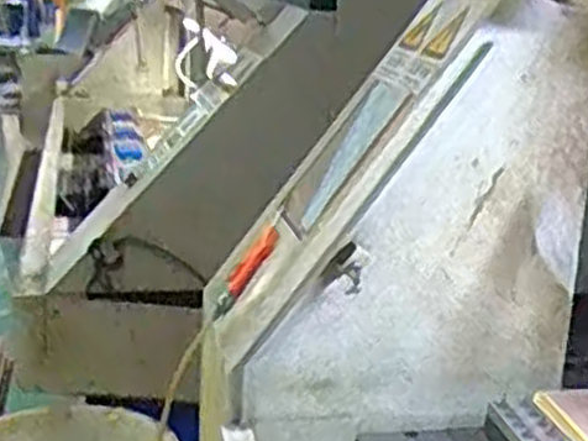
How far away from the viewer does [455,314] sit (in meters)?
1.674

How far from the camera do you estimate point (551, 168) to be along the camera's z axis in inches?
63.63

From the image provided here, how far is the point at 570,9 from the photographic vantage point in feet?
4.956

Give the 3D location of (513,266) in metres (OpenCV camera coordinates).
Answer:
(0.389, 0.081, 1.660)

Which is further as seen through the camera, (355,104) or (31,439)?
(31,439)

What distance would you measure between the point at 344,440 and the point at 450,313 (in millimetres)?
296

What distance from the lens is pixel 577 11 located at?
1487 millimetres

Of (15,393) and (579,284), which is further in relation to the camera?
(15,393)

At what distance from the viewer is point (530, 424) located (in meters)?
1.531

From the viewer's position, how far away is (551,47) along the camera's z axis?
1.541m

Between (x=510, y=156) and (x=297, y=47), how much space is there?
0.898m

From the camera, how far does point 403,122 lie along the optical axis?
1568 millimetres

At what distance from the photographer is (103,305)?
2607mm

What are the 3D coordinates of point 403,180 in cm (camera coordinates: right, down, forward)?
(18.2, -6.6, 156.8)

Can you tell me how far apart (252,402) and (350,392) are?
0.587ft

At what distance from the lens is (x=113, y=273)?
253.8cm

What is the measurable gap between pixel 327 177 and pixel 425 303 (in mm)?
280

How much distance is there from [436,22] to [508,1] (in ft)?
0.674

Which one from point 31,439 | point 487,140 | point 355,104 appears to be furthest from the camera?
point 31,439

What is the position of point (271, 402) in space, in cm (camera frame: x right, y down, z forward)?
(-3.8, 31.1, 163.3)

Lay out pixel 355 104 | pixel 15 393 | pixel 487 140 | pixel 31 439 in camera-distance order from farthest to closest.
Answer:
pixel 15 393 > pixel 31 439 > pixel 355 104 > pixel 487 140

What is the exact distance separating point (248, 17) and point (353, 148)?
108.8cm

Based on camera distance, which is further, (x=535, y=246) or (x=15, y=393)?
(x=15, y=393)
